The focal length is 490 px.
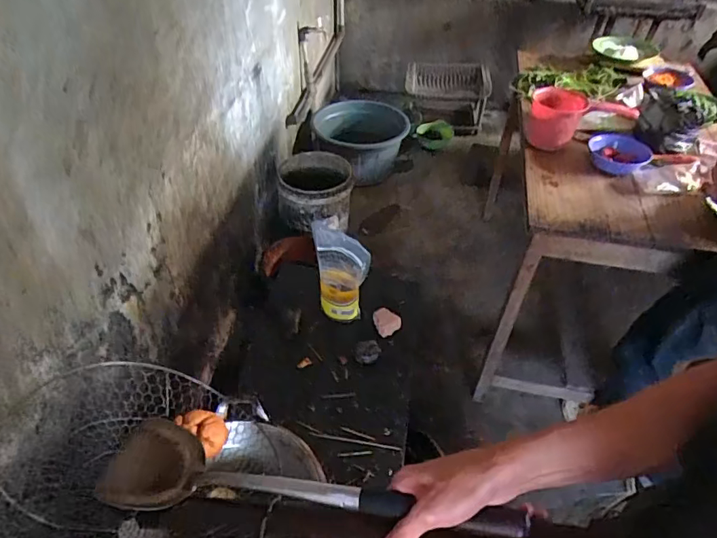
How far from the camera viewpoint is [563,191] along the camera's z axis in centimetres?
119.3

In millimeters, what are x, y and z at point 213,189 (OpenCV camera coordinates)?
(-482, -262, 1594)

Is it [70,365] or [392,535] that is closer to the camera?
[392,535]

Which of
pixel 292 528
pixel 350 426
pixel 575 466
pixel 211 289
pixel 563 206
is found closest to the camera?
pixel 575 466

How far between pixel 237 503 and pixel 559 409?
4.454ft

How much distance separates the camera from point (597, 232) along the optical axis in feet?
3.624

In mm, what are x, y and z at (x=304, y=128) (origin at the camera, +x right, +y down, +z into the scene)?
(-260, -668, 2310)

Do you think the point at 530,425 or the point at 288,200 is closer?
the point at 530,425

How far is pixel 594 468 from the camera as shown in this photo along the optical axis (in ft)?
1.373

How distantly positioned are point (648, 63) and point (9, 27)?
181.3cm

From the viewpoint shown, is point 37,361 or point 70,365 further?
point 70,365

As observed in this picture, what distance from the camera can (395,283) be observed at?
1.990 meters

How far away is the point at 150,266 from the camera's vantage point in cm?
113.9

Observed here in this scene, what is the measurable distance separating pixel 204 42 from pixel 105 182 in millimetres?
566

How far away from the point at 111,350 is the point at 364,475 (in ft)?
1.931

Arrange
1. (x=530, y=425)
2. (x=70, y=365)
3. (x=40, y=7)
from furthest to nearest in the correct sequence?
1. (x=530, y=425)
2. (x=70, y=365)
3. (x=40, y=7)

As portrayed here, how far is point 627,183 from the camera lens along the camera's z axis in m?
1.235

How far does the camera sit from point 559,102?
1.285 metres

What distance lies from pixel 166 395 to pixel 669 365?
3.423 feet

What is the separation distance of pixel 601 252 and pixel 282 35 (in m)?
1.545

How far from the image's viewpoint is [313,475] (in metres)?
0.808

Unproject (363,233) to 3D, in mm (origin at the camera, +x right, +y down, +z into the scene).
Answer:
(21, -167, 2277)

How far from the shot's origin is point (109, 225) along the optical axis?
3.221 feet
